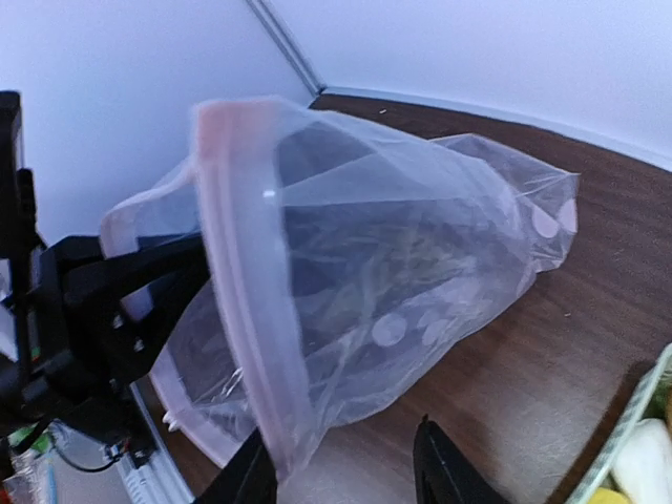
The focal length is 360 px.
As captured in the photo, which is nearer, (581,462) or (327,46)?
(581,462)

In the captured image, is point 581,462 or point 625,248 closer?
point 581,462

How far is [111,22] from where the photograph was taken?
1.426 feet

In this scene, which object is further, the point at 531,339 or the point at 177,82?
the point at 177,82

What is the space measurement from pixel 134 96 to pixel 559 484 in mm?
804

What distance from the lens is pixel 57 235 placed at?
50.6cm

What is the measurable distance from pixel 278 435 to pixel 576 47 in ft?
1.558

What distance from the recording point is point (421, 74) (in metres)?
0.542

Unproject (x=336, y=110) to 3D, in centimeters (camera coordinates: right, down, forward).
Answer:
(-0.9, -27.5, 67.0)

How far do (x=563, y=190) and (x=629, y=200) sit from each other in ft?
0.286

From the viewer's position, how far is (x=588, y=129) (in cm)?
39.2

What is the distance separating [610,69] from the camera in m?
0.301

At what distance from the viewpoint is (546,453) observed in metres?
0.252

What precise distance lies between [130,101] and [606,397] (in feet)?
2.598

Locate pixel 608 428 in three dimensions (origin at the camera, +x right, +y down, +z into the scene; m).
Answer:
(0.245, 0.164, 0.233)

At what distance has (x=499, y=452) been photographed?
274 mm

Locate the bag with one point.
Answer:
(399, 263)

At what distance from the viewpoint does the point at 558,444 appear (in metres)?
0.250
